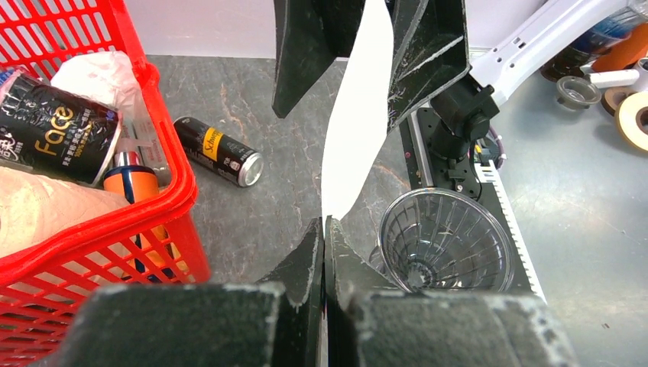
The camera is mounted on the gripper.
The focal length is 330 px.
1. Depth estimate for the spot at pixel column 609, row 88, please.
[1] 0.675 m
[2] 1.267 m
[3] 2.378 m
[1] 0.675 m
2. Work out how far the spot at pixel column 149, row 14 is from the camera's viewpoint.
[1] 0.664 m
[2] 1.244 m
[1] 0.664 m
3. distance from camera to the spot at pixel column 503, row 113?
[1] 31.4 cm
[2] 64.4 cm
[2] 64.4 cm
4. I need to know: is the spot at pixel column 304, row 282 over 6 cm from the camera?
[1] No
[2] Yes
[2] Yes
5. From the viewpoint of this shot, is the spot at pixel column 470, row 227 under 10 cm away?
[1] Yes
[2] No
[2] No
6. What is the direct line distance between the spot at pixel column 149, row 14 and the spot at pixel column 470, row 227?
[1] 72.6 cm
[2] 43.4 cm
[1] 72.6 cm
